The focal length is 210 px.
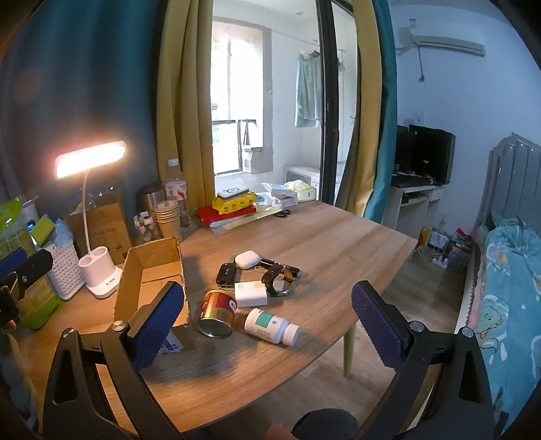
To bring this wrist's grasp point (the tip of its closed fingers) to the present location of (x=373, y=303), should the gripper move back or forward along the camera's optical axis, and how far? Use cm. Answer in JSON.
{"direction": "back", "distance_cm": 4.7}

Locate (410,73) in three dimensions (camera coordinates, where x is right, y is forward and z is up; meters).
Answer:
(1.410, 1.290, 1.462)

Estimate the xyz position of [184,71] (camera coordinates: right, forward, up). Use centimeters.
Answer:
(-24.9, 47.3, 45.1)

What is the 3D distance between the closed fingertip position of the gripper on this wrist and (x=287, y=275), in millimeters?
278

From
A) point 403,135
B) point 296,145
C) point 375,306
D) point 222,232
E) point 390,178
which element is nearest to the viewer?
point 375,306

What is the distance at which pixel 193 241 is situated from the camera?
565 millimetres

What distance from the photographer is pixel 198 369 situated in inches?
9.26

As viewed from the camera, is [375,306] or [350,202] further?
[350,202]

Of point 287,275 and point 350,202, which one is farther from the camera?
point 350,202

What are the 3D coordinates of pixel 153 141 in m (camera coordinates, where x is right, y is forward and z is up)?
(-0.334, 0.516, 0.236)

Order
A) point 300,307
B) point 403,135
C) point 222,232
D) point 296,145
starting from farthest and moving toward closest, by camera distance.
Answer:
point 296,145
point 403,135
point 222,232
point 300,307

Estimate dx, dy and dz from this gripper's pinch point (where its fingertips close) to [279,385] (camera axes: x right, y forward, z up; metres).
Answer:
(0.016, 0.092, -0.186)

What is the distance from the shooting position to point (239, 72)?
203.7cm

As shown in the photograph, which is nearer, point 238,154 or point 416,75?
point 416,75

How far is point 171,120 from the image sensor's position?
0.508m

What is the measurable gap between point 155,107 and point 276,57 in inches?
89.18

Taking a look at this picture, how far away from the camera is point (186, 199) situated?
0.602 metres

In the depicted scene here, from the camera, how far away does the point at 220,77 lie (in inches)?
79.45

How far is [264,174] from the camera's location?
2574 millimetres

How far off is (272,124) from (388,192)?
177.0 centimetres

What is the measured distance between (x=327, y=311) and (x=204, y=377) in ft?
0.757

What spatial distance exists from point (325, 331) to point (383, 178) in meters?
0.979

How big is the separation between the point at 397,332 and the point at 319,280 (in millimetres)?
361

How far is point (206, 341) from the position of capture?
0.928 feet

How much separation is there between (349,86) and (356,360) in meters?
2.267

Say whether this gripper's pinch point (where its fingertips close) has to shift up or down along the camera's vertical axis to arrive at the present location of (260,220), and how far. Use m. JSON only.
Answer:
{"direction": "up", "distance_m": 0.042}

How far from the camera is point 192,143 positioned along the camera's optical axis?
58.3 cm
